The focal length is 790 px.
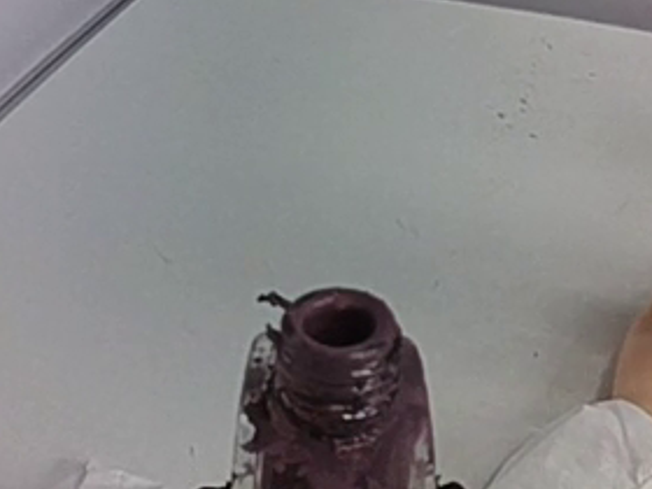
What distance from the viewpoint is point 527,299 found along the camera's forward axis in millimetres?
467

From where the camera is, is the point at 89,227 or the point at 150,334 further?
the point at 89,227

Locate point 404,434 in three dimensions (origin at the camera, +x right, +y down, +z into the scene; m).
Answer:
(0.008, 0.020, 0.083)

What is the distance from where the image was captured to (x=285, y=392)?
0.082m

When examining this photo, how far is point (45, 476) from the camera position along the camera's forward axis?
0.414m

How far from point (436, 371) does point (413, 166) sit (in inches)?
6.83

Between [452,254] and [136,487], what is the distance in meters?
0.239

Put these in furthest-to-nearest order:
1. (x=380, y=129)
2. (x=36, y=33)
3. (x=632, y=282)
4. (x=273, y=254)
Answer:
1. (x=36, y=33)
2. (x=380, y=129)
3. (x=273, y=254)
4. (x=632, y=282)

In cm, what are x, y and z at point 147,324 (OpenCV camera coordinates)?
(-11.0, 5.1, 48.6)

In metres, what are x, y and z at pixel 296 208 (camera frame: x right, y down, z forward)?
(-0.020, -0.025, 0.544)

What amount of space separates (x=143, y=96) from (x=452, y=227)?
0.300 m

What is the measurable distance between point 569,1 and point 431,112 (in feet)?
0.724

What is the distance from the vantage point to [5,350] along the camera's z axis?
479 mm

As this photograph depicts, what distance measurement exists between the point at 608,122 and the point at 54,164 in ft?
1.416

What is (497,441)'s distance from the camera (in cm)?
40.4

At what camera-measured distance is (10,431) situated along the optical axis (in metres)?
0.437

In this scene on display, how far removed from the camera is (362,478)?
3.12 inches

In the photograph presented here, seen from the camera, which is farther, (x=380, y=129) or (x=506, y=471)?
(x=380, y=129)

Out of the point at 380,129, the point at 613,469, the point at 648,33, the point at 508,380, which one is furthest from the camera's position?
the point at 648,33

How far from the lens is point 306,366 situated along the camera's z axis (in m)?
0.079

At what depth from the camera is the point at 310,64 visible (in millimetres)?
659

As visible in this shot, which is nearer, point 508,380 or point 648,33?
point 508,380

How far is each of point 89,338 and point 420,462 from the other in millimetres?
430
